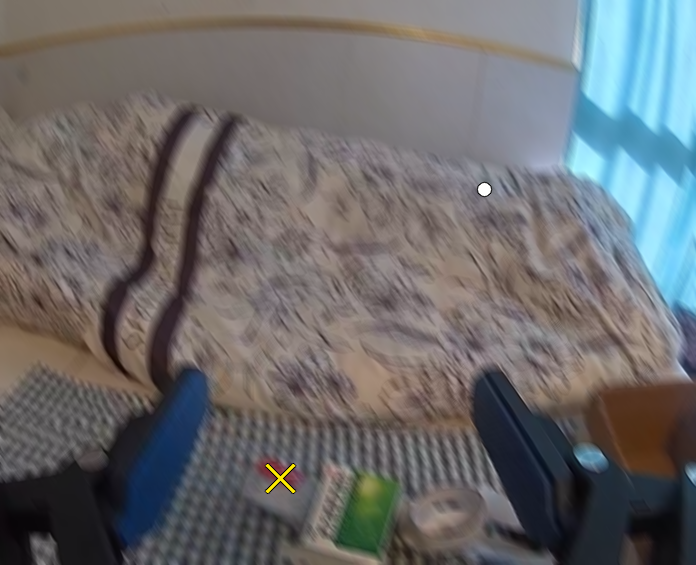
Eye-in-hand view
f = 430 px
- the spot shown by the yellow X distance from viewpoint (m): 0.433
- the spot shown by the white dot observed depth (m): 0.835
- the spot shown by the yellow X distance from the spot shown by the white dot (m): 0.675
